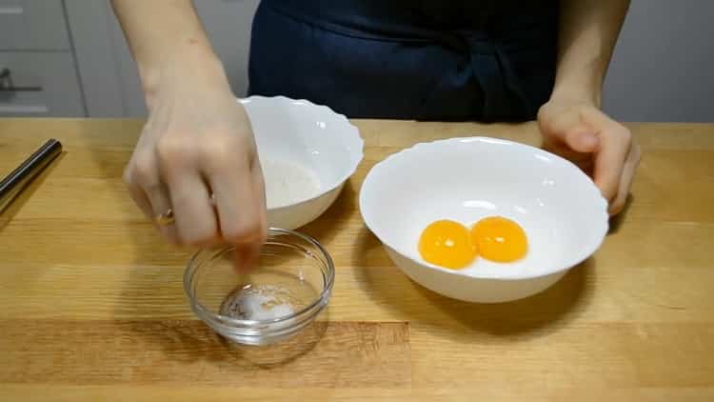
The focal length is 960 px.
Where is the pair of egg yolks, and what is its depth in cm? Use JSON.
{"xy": [472, 242], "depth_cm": 67.4}
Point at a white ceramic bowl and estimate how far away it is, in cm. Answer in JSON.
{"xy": [478, 196], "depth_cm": 72.0}
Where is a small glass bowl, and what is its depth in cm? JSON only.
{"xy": [266, 281], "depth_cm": 65.3}
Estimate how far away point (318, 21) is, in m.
0.878
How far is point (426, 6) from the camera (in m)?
0.841
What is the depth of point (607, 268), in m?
0.672
